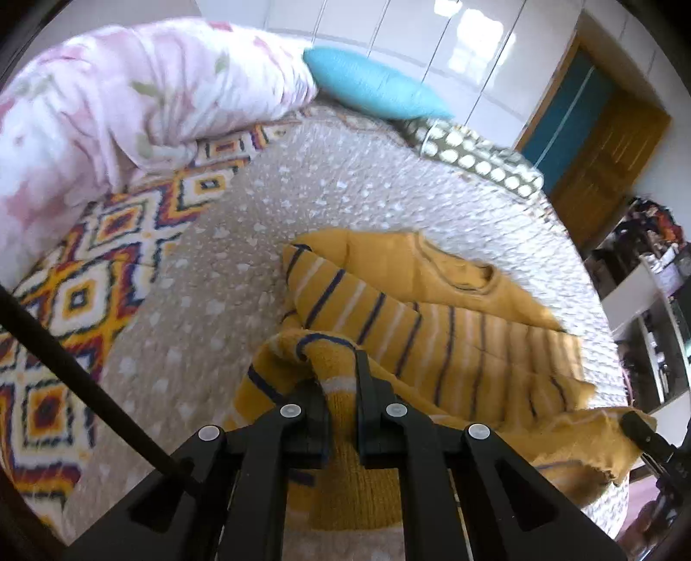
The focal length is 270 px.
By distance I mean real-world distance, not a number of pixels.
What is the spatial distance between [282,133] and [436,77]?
5.509ft

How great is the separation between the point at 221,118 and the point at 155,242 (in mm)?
242

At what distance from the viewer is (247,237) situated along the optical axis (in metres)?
0.27

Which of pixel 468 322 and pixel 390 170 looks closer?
pixel 468 322

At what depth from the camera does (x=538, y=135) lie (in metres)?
1.98

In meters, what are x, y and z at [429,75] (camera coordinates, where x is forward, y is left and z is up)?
(1.363, -0.610, 1.524)

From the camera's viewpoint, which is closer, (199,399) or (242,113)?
(199,399)

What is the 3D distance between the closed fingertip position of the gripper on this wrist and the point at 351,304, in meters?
0.10

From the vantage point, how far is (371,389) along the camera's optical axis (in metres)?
0.09

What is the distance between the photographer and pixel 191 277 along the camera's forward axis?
0.23m

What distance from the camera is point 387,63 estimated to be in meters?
1.35

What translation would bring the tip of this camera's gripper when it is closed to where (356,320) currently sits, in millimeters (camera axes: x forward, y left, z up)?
(89, -10, 8)

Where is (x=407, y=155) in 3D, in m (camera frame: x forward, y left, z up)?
(0.544, -0.144, 0.307)

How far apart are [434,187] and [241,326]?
0.44 meters

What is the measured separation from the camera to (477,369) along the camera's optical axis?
232mm

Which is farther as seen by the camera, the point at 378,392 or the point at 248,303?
the point at 248,303

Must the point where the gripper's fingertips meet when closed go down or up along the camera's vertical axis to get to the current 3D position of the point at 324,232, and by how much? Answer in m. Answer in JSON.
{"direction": "up", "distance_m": 0.096}

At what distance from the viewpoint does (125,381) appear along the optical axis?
0.15 meters

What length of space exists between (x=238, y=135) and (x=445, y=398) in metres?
0.56

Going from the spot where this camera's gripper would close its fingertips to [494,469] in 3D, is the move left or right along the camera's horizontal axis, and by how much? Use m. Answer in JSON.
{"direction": "right", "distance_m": 0.041}

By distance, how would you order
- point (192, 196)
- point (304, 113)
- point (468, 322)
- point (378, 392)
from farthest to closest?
point (304, 113) → point (192, 196) → point (468, 322) → point (378, 392)

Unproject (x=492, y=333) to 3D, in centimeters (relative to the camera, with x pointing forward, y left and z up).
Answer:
(26.5, -16.8, -5.0)

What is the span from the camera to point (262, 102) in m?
0.39

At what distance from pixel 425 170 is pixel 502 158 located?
0.32 metres

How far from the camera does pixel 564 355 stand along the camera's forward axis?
276mm

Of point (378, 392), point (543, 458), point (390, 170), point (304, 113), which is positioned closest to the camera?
point (378, 392)

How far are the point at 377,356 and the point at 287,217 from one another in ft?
0.65
